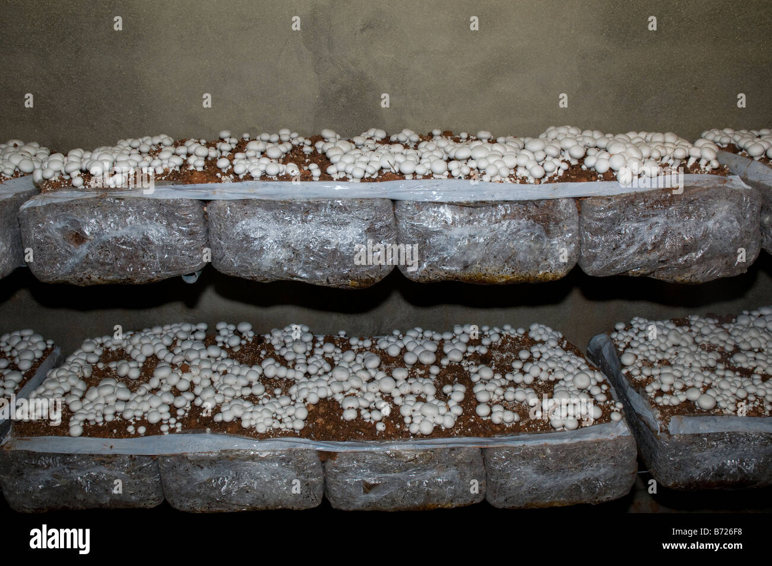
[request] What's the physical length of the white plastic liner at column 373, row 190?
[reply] About 158 centimetres
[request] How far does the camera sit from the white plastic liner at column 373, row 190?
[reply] About 153 centimetres
